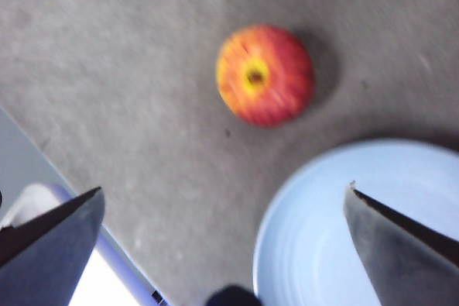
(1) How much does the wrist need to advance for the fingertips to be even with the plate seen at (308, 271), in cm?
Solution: approx. 10 cm
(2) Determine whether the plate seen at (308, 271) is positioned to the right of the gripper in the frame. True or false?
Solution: true
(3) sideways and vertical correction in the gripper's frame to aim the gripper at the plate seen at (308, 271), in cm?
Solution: right by 6 cm; down by 13 cm
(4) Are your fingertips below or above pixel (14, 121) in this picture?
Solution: below
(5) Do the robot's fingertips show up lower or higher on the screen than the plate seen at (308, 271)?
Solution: higher
